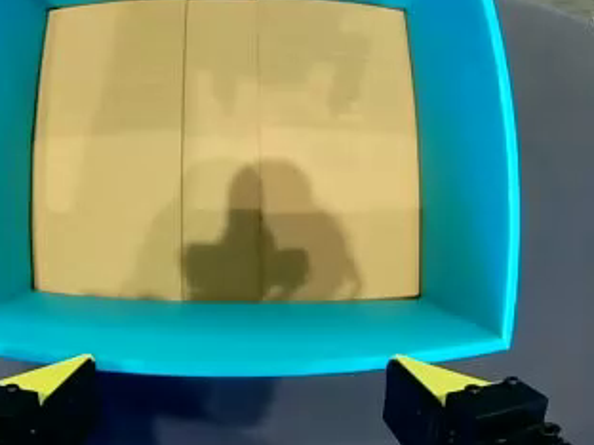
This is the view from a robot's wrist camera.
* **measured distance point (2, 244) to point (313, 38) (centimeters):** 32.4
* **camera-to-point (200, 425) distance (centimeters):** 34.1
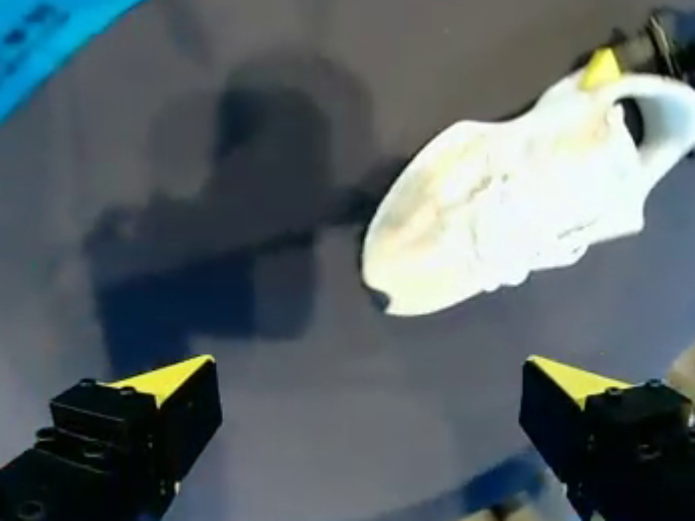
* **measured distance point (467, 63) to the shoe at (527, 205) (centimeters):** 13.6
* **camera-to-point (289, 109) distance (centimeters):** 29.3
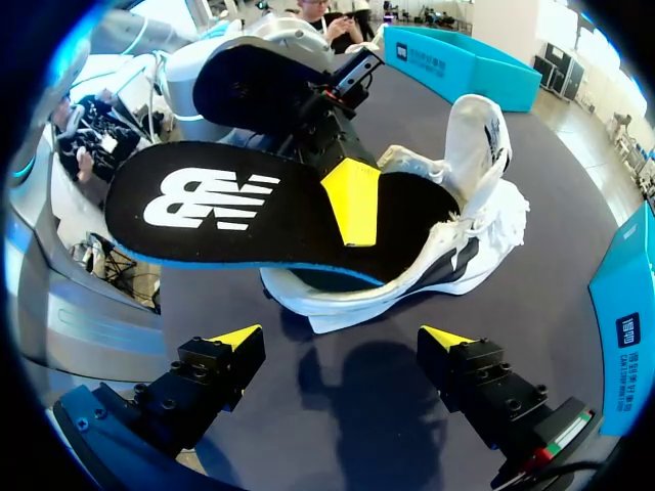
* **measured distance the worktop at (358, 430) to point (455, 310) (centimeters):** 16.0
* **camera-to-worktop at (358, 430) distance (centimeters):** 16.1
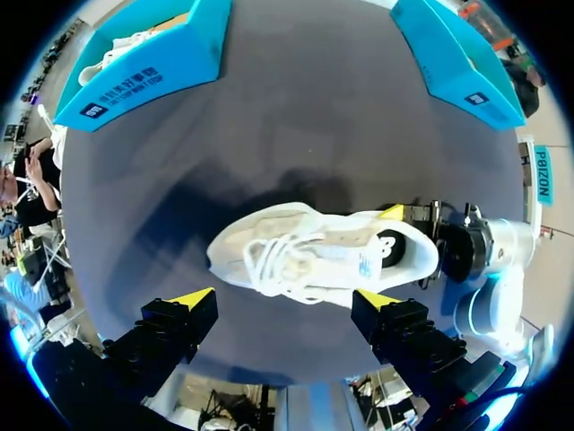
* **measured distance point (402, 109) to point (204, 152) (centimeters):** 34.0
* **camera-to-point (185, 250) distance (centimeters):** 27.6
